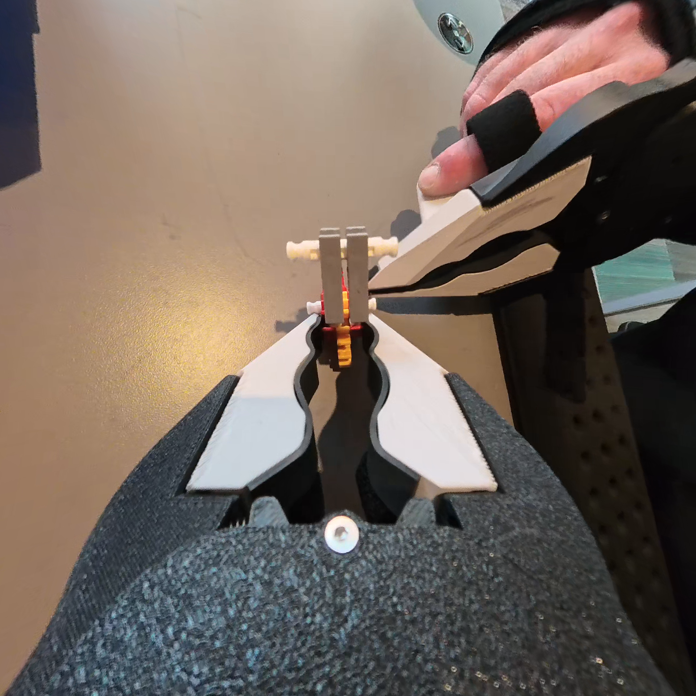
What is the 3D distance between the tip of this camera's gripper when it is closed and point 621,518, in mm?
218

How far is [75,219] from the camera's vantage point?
0.122 meters

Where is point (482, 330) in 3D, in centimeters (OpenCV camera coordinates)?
(9.1, -1.2, 19.8)

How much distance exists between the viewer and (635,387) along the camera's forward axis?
25.3cm

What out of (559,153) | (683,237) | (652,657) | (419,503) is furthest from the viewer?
(683,237)

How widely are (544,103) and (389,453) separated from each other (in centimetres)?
14.8

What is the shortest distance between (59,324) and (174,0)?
17.8 centimetres

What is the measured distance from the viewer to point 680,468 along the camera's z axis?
0.210 m

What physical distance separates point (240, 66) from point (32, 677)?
23.4cm

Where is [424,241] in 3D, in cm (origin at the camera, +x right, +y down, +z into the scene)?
(3.4, -4.8, 13.1)

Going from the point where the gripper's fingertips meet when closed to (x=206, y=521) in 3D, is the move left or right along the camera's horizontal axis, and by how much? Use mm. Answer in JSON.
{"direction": "left", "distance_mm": 28}

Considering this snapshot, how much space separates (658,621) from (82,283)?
37.0cm

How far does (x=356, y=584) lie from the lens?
4.5 cm

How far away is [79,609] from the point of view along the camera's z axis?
4.6cm

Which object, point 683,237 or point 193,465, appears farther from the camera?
point 683,237

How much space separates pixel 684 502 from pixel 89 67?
43.2 centimetres

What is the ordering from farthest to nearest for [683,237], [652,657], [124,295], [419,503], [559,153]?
[683,237] > [652,657] > [124,295] > [559,153] > [419,503]

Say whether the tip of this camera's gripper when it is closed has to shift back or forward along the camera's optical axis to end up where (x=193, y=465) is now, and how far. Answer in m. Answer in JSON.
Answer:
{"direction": "back", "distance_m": 0.085}

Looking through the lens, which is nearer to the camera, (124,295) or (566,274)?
(124,295)

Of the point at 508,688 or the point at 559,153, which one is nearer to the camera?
the point at 508,688

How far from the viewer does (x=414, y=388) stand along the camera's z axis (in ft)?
0.292

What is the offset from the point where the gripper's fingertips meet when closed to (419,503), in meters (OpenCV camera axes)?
(0.014, 0.047, -0.093)

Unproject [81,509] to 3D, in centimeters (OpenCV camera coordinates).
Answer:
(-9.9, 6.0, 10.8)

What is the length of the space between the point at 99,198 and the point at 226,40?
11.7 centimetres

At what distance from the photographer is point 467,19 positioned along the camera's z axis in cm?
24.5

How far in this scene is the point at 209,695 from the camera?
1.43 inches

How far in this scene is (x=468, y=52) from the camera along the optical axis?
0.239m
